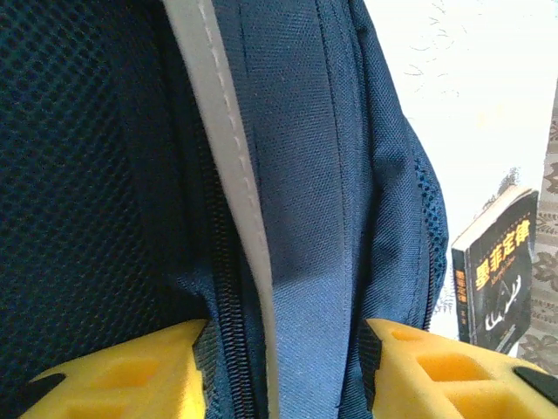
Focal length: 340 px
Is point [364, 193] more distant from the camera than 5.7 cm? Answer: yes
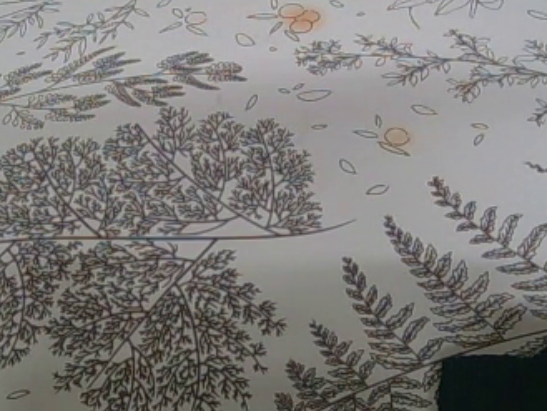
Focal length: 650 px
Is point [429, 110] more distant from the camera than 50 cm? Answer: no
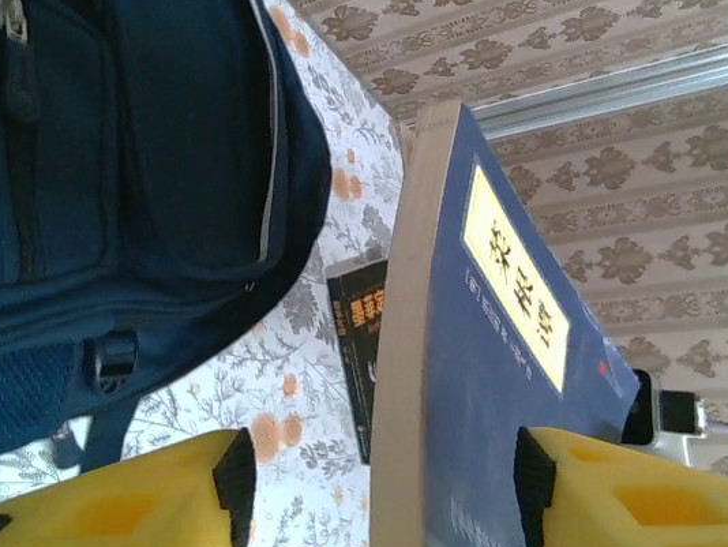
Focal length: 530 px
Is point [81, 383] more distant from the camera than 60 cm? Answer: no
